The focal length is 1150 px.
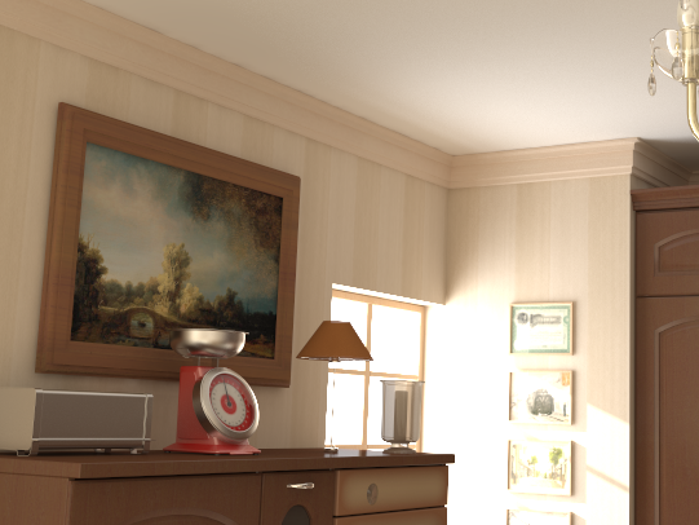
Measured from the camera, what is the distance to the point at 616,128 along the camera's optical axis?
4.04 metres

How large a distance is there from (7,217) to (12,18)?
1.61 feet

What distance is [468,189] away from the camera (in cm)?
458

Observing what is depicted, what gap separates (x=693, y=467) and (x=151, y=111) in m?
2.20

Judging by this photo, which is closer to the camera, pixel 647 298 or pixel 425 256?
pixel 647 298

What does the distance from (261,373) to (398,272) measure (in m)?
0.92

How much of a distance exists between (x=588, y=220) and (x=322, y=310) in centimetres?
110

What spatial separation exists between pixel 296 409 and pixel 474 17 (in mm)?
1453

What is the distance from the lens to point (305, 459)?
9.73 feet

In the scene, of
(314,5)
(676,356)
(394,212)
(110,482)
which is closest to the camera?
(110,482)

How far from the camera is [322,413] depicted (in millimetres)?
3877

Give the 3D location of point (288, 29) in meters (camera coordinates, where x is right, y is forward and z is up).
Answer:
(-0.17, 3.16, 0.64)

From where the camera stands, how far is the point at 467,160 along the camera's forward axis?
15.0 ft

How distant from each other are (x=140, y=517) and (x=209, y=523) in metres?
0.23

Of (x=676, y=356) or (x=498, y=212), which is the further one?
(x=498, y=212)

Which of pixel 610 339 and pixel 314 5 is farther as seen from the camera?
pixel 610 339

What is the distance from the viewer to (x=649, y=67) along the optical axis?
3.32m

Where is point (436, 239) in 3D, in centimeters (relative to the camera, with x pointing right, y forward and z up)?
(34, 453, 9)

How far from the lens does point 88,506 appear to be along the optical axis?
7.91 feet

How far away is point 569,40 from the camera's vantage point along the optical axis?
10.2 ft

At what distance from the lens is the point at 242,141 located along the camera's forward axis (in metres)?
3.59

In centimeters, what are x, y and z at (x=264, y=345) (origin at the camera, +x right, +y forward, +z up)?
(-26, 361, -26)

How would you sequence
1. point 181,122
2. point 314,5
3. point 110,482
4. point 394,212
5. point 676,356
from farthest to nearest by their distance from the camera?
1. point 394,212
2. point 676,356
3. point 181,122
4. point 314,5
5. point 110,482
